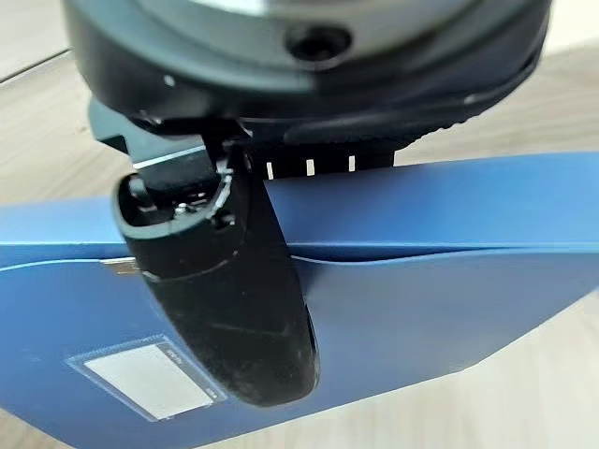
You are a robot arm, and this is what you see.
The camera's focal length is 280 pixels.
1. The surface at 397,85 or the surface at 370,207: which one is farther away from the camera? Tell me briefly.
The surface at 370,207 is further away.
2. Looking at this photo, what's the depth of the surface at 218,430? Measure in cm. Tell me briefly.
The surface at 218,430 sits about 17.6 cm away.
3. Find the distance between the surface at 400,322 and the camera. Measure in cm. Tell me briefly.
About 11.5 cm.
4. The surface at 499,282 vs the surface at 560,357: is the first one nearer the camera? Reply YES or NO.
YES
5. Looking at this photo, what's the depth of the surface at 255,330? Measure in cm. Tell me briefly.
7.3 cm.
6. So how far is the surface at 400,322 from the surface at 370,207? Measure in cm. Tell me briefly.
Roughly 5.6 cm.
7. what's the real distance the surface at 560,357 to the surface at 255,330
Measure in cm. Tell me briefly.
That's roughly 22.0 cm.
